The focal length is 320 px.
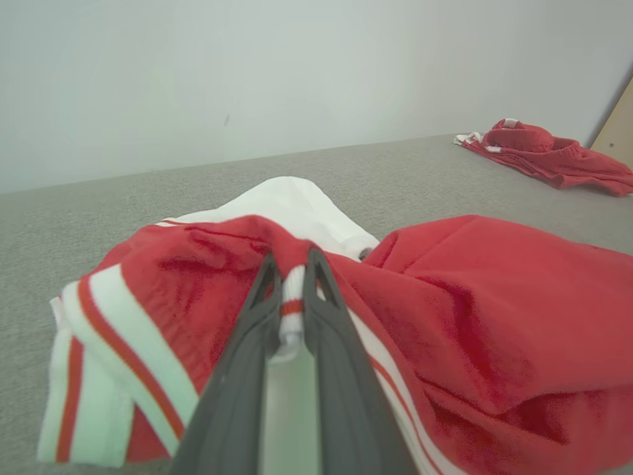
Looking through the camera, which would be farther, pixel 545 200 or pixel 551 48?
pixel 551 48

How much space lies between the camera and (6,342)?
0.446 ft

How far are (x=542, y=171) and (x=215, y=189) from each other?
39.0 cm

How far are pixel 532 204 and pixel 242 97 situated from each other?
15.97 inches

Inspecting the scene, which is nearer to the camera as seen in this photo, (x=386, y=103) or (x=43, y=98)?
(x=43, y=98)

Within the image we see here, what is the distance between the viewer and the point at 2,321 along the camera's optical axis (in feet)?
0.474

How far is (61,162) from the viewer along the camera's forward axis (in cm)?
39.9

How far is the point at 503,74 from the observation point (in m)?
0.754

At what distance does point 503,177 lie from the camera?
401 millimetres

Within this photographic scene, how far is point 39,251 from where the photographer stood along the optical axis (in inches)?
7.36

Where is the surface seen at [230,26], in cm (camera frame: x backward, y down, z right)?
(-42.7, -28.5, -11.6)

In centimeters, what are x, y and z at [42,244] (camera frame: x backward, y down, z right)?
(-19.2, 0.4, -18.2)

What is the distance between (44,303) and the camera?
15.7cm

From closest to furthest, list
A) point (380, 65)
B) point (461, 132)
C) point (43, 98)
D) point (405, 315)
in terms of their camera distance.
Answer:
1. point (405, 315)
2. point (43, 98)
3. point (380, 65)
4. point (461, 132)

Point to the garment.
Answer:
(498, 317)

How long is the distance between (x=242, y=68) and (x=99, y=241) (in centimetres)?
36.2

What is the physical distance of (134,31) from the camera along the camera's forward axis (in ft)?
1.222

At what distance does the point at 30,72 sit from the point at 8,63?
22 mm
